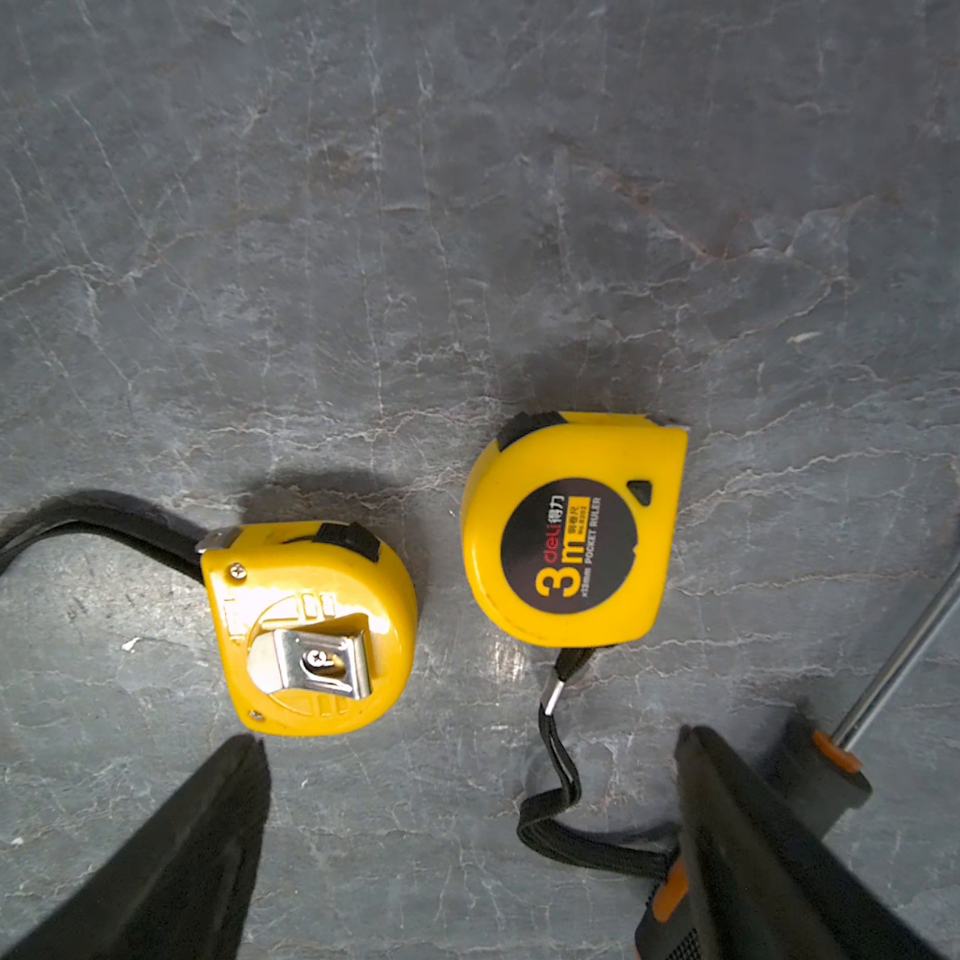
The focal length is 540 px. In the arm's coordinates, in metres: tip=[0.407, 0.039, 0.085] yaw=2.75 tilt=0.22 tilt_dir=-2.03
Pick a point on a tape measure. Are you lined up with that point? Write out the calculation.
Tape measure: pixel (309, 586)
Spot straight below the gripper: (467, 580)
Error right in the image ≈ -0.043 m
Error up in the image ≈ 0.009 m
Image right, in the arm's axes = (cos(yaw), sin(yaw)) = (cos(2.75), sin(2.75)) = (-0.924, 0.382)
Image up, in the arm's axes = (-sin(yaw), cos(yaw)) = (-0.382, -0.924)
Move = error right · image right + error up · image up = -0.043 · (-0.924, 0.382) + 0.009 · (-0.382, -0.924) = (0.036, -0.025) m
Goal = tip + move = (0.407, 0.039) + (0.036, -0.025) = (0.443, 0.014) m
Distance to move = √(0.036² + (-0.025)²) = 0.044 m
Lined up (within 0.02 m)? 0.044 ≥ 0.02, so no
